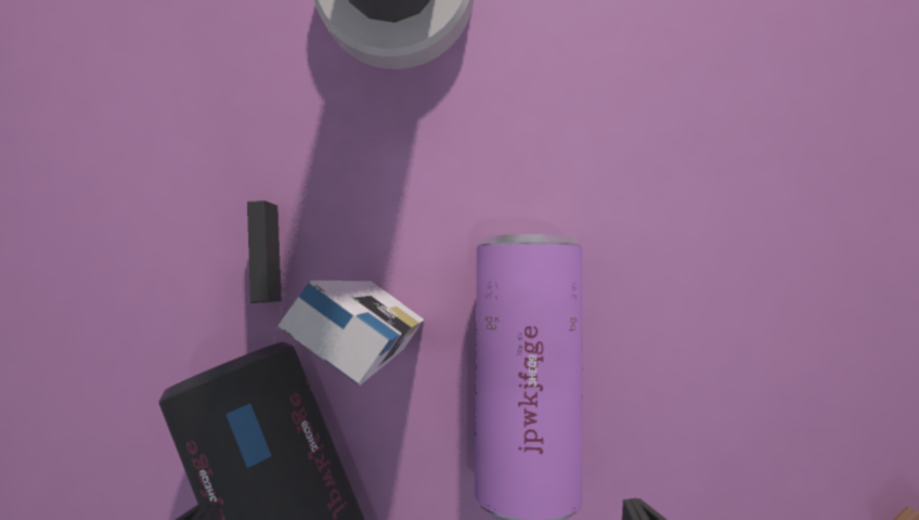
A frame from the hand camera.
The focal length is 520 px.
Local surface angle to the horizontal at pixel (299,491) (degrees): 43 degrees
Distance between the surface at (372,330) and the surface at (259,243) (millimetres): 123mm
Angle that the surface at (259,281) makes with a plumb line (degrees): 89 degrees
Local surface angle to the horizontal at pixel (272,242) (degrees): 90 degrees
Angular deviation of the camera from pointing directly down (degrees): 4 degrees
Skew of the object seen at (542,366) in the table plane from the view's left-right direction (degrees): 90 degrees
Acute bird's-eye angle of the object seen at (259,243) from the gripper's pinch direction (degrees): 87 degrees
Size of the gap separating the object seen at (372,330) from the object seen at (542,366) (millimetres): 29mm
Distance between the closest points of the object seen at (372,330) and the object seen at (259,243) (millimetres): 40mm
